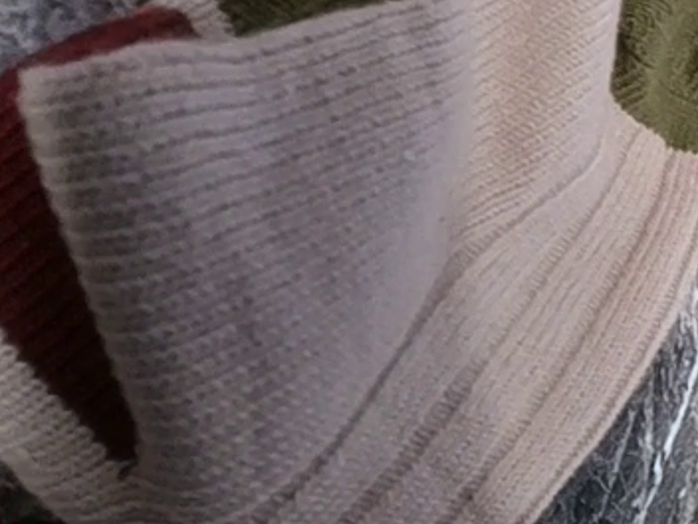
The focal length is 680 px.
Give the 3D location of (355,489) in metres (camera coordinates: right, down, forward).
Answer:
(0.001, 0.026, 0.076)

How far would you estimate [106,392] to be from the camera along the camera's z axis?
0.200 feet

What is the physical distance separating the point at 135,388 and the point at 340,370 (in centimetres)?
2.2

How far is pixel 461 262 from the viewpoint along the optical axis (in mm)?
90

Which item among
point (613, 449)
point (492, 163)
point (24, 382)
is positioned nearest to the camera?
point (24, 382)

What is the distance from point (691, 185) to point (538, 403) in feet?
0.178

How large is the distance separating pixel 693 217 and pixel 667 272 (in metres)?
0.013

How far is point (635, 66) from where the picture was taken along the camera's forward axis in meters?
0.107

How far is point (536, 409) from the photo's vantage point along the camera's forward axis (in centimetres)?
9.5

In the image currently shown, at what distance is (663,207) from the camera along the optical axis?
0.114 meters

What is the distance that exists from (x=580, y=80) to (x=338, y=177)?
5.2 centimetres

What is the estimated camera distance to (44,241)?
57 millimetres

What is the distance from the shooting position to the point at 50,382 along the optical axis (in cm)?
5.9

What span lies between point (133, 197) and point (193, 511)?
0.033m

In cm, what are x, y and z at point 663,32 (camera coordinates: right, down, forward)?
(5.4, -4.0, 10.4)

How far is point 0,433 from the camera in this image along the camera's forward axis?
5.9 centimetres

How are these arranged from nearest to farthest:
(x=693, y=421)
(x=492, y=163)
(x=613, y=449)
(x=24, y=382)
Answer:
(x=24, y=382) → (x=492, y=163) → (x=613, y=449) → (x=693, y=421)

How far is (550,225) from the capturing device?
100 mm

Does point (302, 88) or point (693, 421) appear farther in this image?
point (693, 421)

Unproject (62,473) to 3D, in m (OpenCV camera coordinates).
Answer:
(-0.029, 0.021, 0.062)

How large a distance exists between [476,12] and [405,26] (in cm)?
2.9

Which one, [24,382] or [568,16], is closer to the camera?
[24,382]
